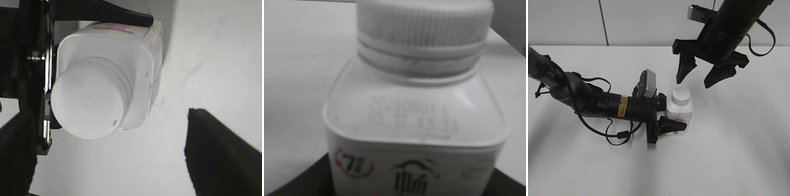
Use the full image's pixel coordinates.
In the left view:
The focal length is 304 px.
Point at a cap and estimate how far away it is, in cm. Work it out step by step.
Position in the image: (90, 97)
Edge pixels: (63, 128), (121, 70)
Size in the image = √((121 - 63)² + (128 - 70)²) = 82 px
Actual size ≈ 4.4 cm
Depth = focal length × actual size / size in the image = 304 × 4.4 / 82 = 16.3 cm
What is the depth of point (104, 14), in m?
0.209
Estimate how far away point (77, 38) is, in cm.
18.0
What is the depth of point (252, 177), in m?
0.074
